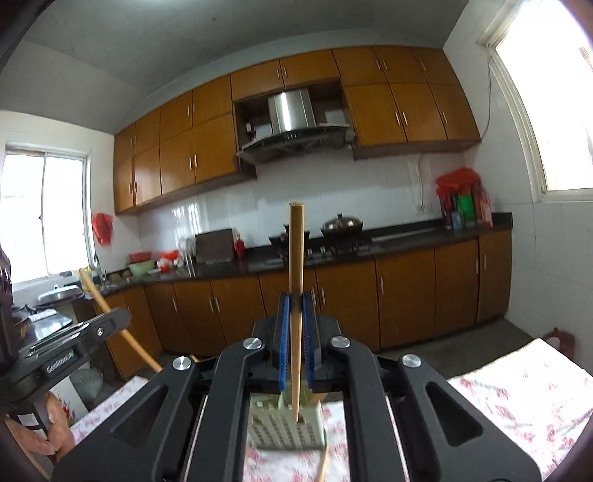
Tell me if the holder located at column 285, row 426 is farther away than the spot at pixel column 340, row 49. No
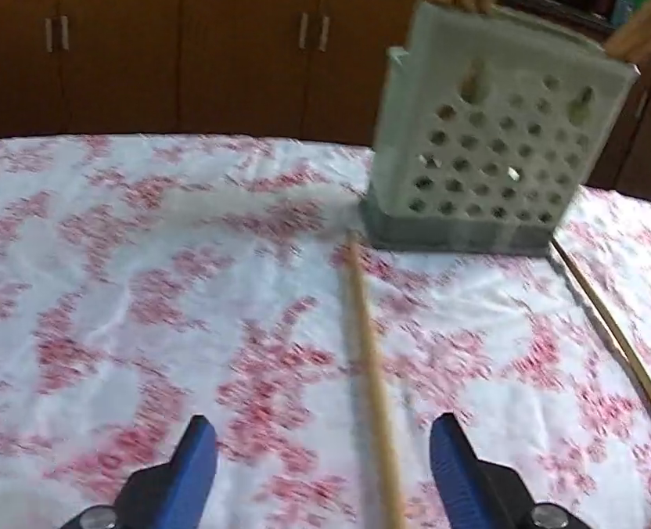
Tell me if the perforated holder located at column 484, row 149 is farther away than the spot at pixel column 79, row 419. Yes
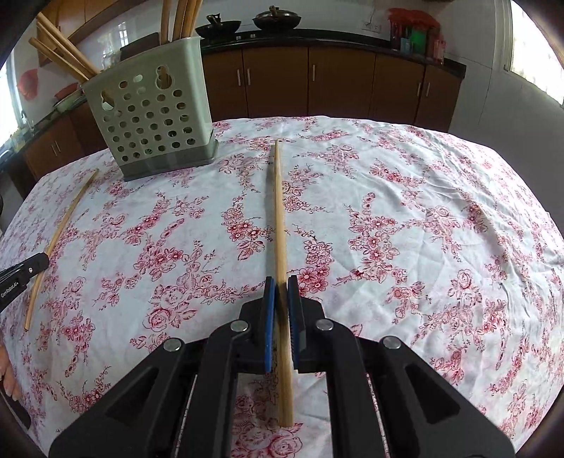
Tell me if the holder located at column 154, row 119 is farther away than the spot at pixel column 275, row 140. No
